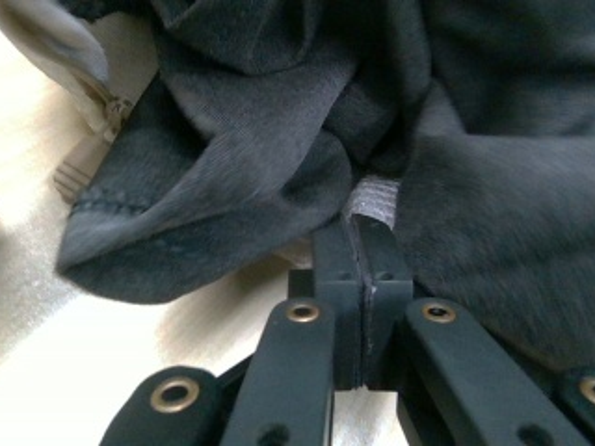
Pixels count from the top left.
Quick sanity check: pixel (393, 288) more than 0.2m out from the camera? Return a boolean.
False
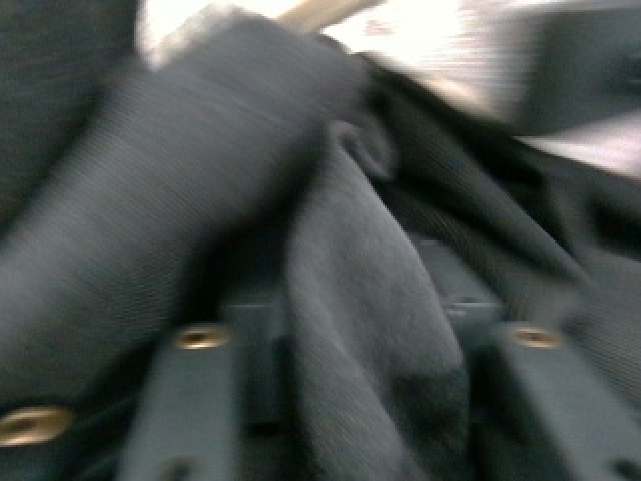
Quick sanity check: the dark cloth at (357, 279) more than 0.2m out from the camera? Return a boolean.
False
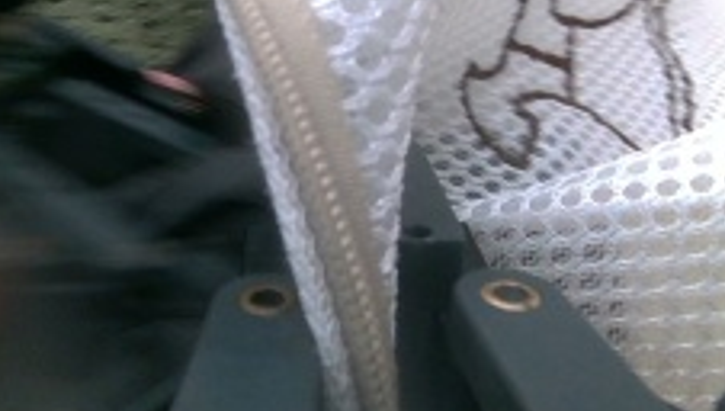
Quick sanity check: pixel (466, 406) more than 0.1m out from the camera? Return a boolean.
False
